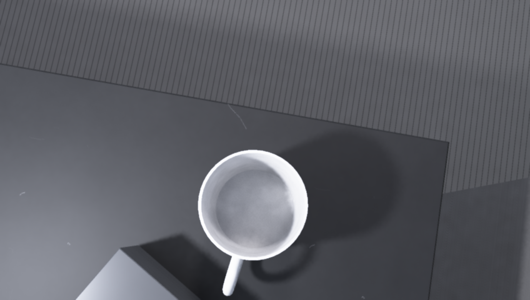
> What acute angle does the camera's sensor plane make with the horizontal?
8°
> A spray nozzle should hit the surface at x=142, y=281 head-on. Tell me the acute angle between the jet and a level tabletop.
90°
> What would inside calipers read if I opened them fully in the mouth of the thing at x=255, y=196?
10cm
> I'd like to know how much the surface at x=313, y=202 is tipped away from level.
0°
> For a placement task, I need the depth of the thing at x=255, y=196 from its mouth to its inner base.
10cm
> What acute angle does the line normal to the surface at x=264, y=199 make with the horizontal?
90°
